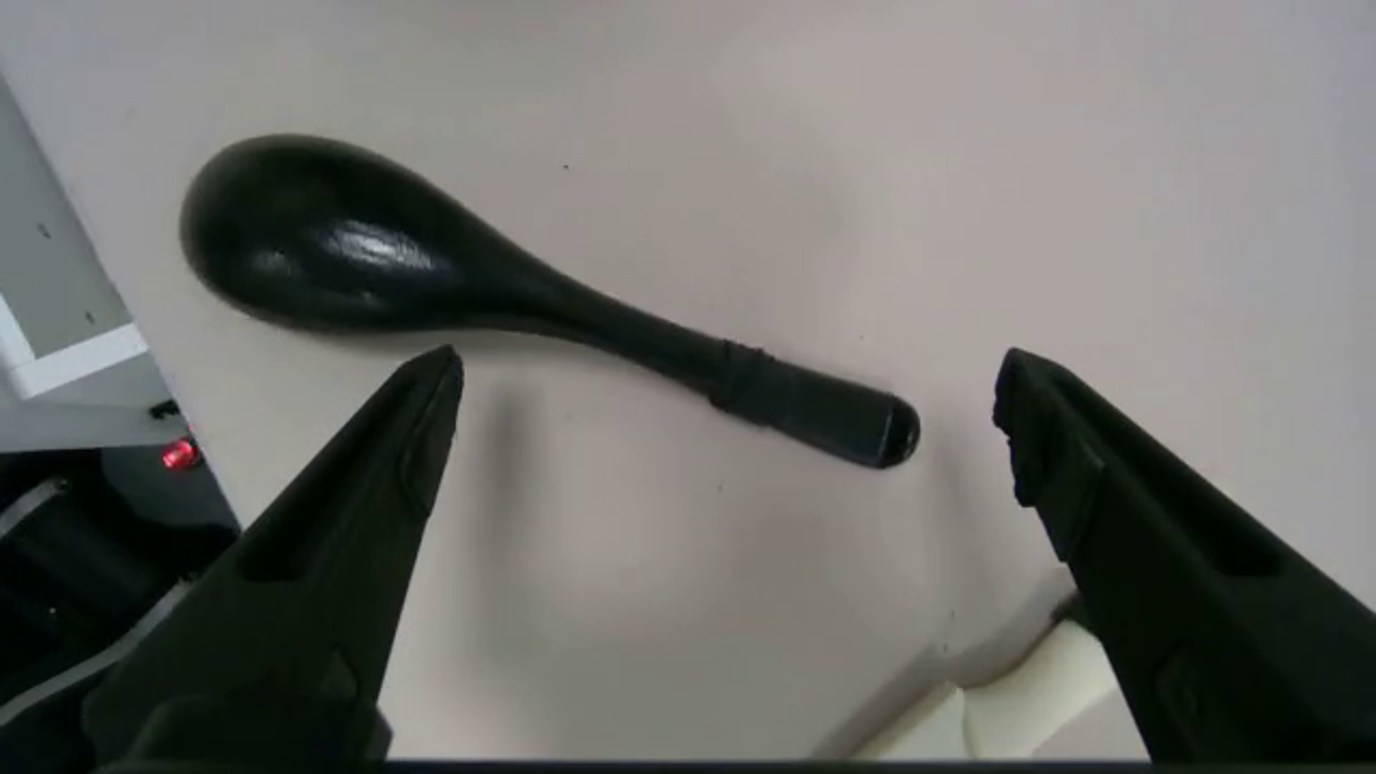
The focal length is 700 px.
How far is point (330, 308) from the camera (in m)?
0.13
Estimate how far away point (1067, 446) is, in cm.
9.8
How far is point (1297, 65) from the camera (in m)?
0.19
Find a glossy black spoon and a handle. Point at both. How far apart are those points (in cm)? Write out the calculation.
Glossy black spoon: at (332, 244), depth ≈ 12.2 cm
Handle: at (852, 420), depth ≈ 14.7 cm
Offset across the image ≈ 10.2 cm
Depth offset = 14.7 − 12.2 = 2.5 cm
Distance = √(offset across the image² + depth offset²) = √(10.2² + 2.5²) = 10.5 cm
